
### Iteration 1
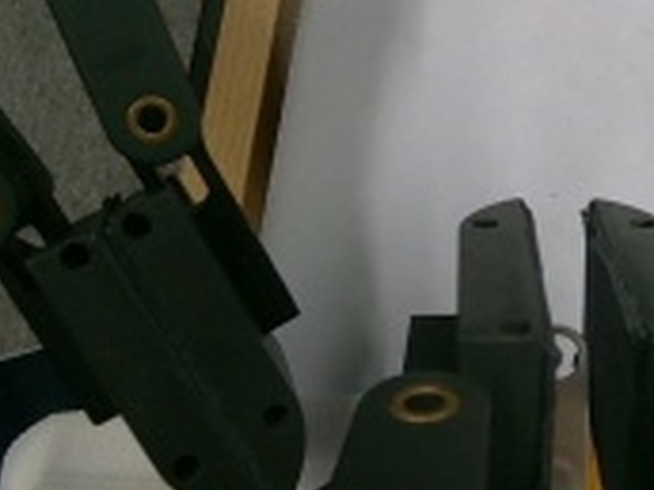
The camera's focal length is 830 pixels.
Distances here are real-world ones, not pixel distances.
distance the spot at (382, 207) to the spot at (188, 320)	4.8 cm

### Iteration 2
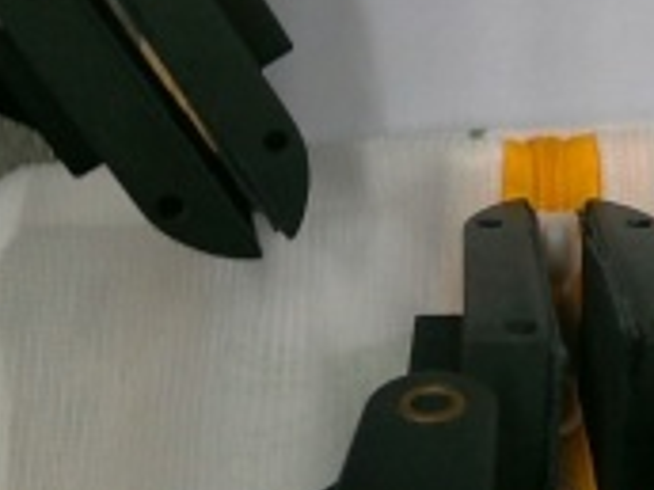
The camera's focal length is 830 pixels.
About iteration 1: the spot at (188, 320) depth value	9.7 cm
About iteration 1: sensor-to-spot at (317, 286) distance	13.3 cm
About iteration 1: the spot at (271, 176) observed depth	14.2 cm
